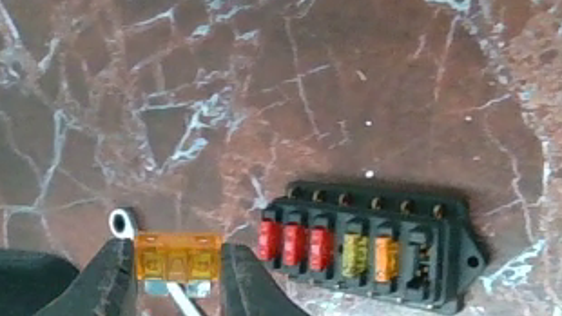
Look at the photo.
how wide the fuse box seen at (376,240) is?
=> approx. 2.0 in
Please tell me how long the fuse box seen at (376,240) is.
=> approx. 4.0 in
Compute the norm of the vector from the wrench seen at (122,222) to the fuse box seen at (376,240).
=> approx. 8.0 in
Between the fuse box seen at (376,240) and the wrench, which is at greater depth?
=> the wrench
